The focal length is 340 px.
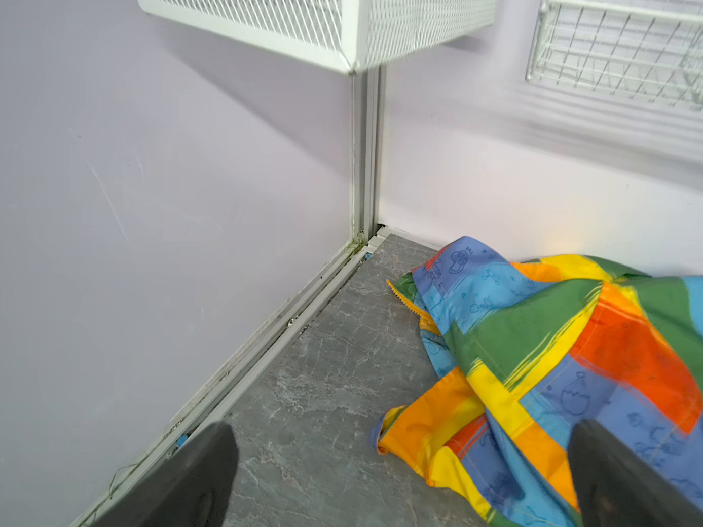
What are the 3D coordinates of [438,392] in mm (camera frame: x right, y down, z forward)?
(88, 118, 334)

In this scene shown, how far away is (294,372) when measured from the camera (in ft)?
1.210

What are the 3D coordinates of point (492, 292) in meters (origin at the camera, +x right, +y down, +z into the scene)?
(0.144, 0.027, 0.333)

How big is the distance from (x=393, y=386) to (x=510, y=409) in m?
0.117

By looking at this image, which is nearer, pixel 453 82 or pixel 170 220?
pixel 170 220

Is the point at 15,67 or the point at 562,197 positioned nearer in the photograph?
the point at 15,67

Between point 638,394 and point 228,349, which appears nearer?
point 638,394

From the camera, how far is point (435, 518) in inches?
10.72

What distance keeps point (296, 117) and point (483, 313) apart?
28.6 centimetres

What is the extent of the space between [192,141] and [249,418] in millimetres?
236

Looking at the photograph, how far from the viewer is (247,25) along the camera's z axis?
179 millimetres

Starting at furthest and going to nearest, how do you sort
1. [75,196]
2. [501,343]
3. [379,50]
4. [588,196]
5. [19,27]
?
[588,196]
[501,343]
[75,196]
[19,27]
[379,50]

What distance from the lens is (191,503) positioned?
8.1cm

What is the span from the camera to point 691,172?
0.317 meters

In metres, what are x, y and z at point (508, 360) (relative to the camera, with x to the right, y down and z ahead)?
(0.142, 0.082, 0.296)

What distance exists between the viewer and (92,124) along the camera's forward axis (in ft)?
0.806

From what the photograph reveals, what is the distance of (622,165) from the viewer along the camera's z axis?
1.139 feet

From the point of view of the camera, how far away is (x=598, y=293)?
0.288 metres

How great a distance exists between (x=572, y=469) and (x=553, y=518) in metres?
0.203

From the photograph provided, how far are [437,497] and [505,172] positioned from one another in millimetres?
350

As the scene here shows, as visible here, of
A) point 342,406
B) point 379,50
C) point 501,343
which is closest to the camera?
point 379,50

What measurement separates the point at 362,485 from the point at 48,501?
0.233 metres

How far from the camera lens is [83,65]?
0.231 m
